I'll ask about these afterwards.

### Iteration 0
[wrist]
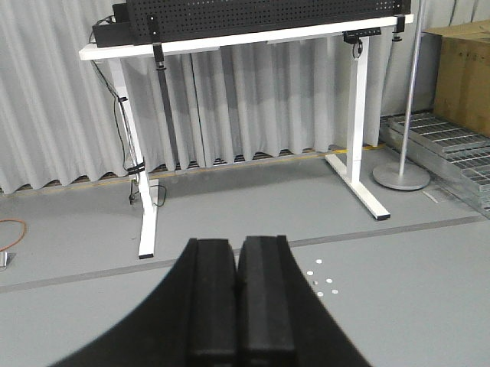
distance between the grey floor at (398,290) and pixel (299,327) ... 1.37 metres
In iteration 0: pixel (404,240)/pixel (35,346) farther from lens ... pixel (404,240)

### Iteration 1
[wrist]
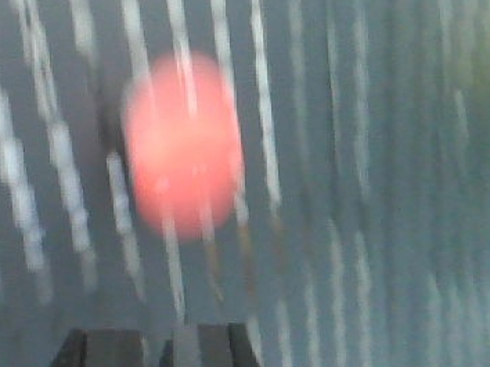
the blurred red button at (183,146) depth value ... 0.20 metres
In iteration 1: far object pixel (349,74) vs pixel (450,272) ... pixel (450,272)
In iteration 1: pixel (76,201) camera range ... 0.21 metres

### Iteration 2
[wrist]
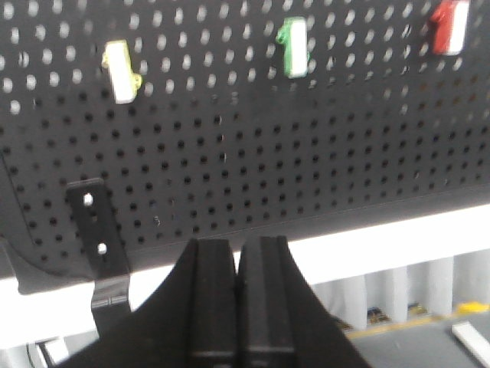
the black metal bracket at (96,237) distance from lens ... 0.31 metres
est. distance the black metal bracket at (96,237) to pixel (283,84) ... 0.20 metres
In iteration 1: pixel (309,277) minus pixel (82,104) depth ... 0.08 metres
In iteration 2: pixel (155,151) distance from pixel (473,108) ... 0.27 metres
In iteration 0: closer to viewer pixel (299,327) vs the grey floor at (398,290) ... pixel (299,327)
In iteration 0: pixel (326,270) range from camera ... 1.41 metres
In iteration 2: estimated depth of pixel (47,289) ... 0.32 metres
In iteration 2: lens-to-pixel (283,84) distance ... 0.29 metres
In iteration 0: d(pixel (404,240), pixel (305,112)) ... 0.97 metres
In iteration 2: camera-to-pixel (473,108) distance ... 0.33 metres
